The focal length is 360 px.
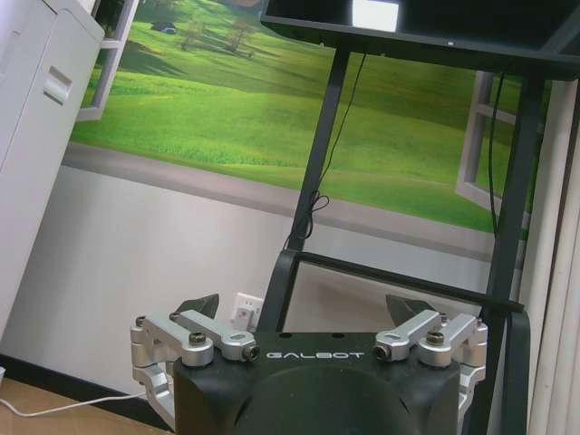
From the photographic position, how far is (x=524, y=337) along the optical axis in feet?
2.36

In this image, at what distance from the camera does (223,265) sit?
1064 mm

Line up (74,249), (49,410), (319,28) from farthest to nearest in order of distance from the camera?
(74,249) > (49,410) > (319,28)

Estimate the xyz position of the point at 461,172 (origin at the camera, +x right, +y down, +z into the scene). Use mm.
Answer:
(515, -138, 1037)

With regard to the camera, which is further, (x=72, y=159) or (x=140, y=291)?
(x=72, y=159)

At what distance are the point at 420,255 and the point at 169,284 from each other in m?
0.75

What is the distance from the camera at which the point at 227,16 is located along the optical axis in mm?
1184

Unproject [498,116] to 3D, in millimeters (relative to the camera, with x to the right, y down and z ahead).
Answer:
(633, -308, 1048)

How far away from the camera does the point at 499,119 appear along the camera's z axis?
104.7 cm

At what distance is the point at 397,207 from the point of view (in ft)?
3.41

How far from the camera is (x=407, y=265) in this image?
1015 mm

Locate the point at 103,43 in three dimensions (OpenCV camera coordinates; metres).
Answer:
(-0.626, -0.608, 1.209)

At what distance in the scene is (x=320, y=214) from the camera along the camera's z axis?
106.0 cm

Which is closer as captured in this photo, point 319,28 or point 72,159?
point 319,28

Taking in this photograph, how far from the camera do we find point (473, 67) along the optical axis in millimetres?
891

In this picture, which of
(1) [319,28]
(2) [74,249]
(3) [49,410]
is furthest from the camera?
(2) [74,249]

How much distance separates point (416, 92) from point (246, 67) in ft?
1.79

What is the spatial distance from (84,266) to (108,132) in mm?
442

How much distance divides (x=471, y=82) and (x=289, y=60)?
0.57 metres

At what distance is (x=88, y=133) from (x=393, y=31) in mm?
985

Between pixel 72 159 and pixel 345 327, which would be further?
pixel 72 159

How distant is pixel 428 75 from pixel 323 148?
444 millimetres

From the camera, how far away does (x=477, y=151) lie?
1042 millimetres
